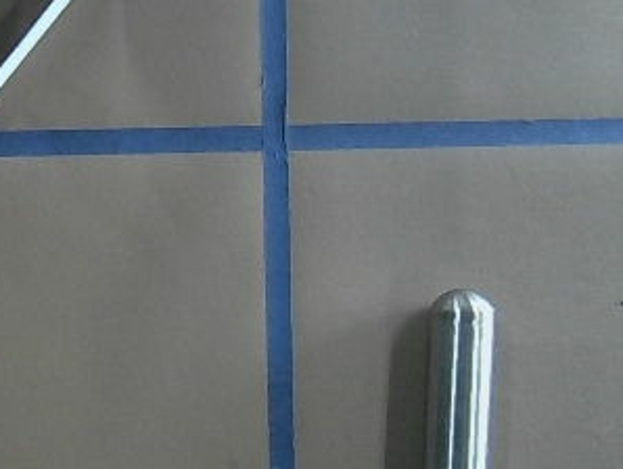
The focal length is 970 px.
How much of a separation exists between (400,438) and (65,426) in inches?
5.13

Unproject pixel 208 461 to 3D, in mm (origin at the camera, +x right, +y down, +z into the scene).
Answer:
(-39, 88, 370)

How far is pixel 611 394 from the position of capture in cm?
39.9

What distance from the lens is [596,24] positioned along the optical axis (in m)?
0.404

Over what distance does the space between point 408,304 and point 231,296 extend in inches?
2.73

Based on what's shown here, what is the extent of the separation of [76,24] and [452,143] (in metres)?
0.152

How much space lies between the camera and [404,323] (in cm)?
38.6

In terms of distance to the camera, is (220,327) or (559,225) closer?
(220,327)

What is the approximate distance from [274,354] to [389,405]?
4.9 cm

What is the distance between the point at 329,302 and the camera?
381 mm

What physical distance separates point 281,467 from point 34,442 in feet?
0.316

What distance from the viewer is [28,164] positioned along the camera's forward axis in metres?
0.363

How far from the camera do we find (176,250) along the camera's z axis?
37.2cm

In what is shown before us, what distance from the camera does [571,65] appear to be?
40.2cm

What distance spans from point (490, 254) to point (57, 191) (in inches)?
6.66

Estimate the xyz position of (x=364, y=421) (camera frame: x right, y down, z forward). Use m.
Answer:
(0.021, 0.073, 0.381)

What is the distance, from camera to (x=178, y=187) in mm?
373

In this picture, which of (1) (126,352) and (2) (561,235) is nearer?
(1) (126,352)

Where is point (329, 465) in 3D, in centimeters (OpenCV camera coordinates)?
(0.7, 9.0, 37.8)

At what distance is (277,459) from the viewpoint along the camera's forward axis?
37.4 centimetres
